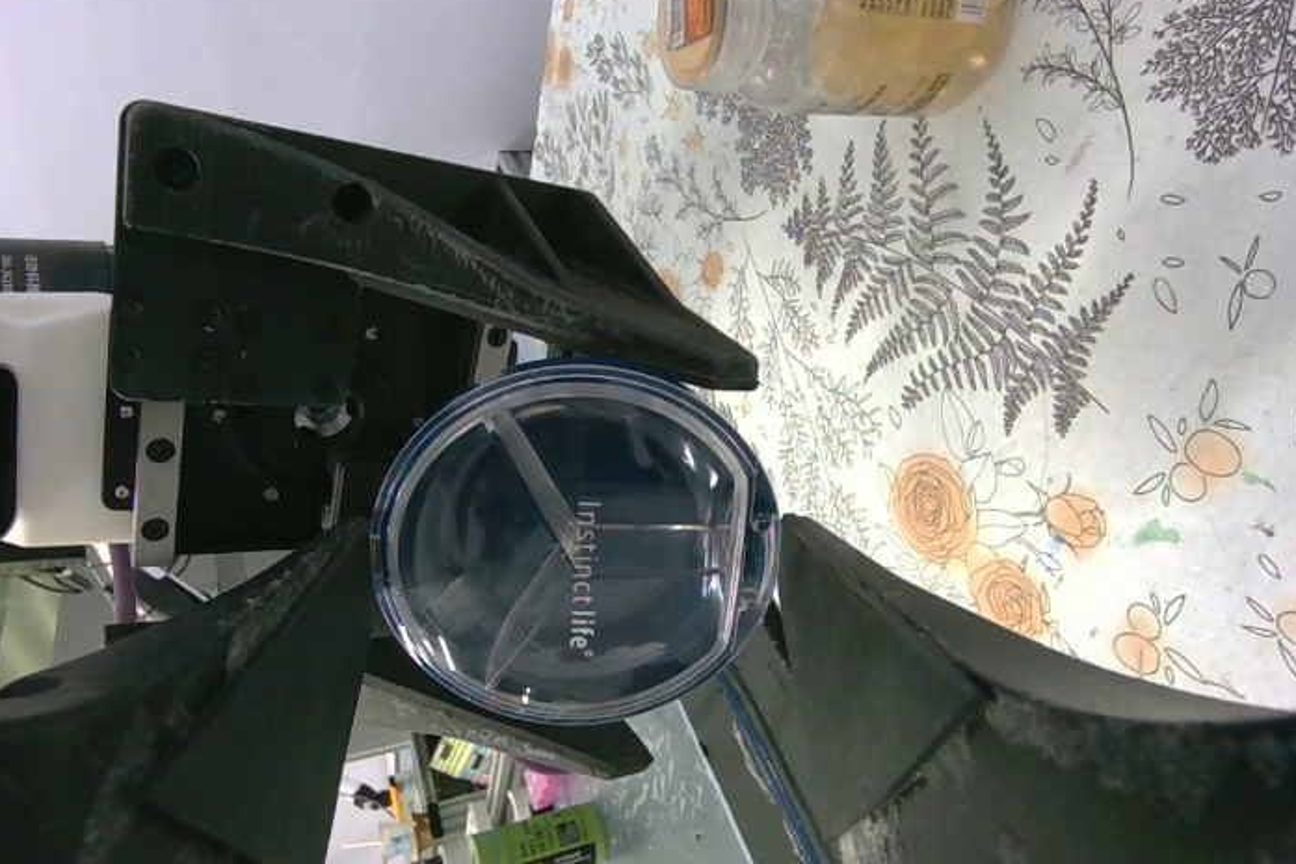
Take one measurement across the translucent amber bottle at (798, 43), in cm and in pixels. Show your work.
Physical size ≈ 10.2 cm
Endpoints: (659, 43), (1005, 43)
Size in pixels = 1005 - 659 = 346 px
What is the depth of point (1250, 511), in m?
0.190
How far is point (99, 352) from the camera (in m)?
0.172
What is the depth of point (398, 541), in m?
0.142
